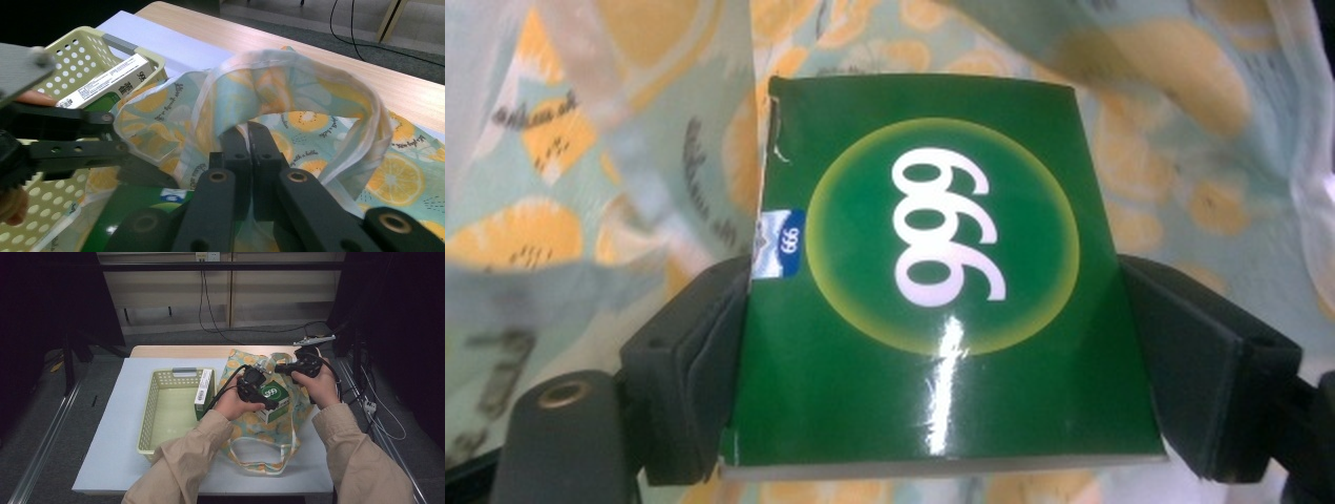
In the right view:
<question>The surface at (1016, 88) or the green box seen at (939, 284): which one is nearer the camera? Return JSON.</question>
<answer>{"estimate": "green box seen at (939, 284)"}</answer>
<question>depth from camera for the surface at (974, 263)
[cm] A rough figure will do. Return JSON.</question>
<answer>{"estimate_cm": 8}</answer>
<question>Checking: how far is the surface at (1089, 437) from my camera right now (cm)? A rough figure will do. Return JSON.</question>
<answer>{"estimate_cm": 7}</answer>
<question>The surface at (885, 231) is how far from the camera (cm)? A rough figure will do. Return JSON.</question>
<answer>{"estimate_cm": 8}</answer>
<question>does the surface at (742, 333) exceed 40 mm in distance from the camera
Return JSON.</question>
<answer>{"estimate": true}</answer>
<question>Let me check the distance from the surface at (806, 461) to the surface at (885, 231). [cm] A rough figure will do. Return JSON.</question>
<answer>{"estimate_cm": 4}</answer>
